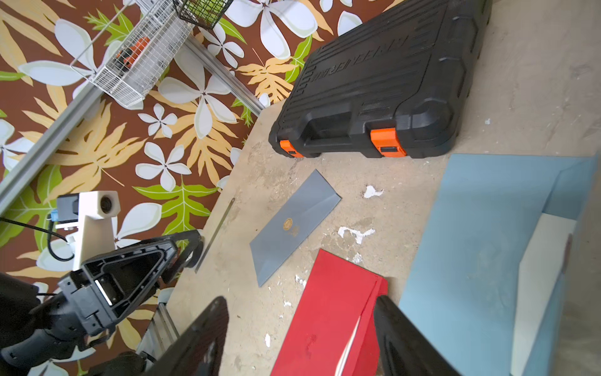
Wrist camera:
From the viewpoint of this photo, the grey envelope is sixteen inches away.
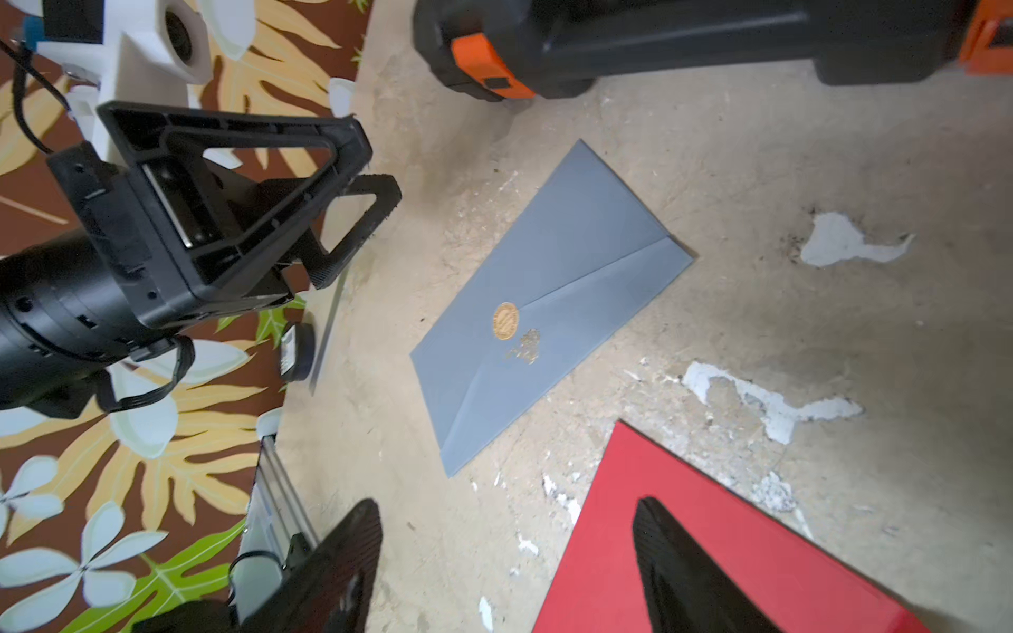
From the viewpoint of this photo, the grey envelope is eight inches away.
